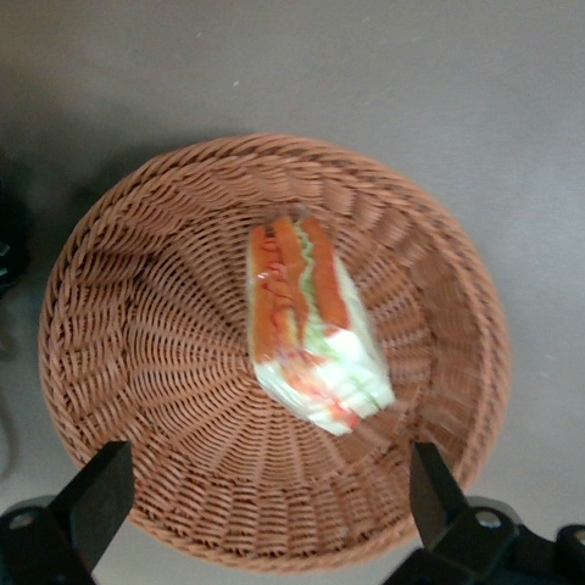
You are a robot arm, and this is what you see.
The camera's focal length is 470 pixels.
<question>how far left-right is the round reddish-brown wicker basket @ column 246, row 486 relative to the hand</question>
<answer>Left by 3.6 centimetres</answer>
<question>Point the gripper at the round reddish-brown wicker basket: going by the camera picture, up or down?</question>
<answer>Down</answer>
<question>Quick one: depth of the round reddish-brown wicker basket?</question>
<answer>36.0 centimetres</answer>
